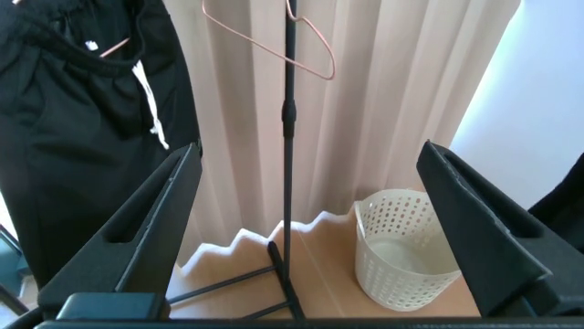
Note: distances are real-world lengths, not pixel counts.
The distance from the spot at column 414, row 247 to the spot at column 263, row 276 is 0.68 metres.
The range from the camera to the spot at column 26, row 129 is 0.39 metres.
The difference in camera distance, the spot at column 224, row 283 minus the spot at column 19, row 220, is 0.81 metres.
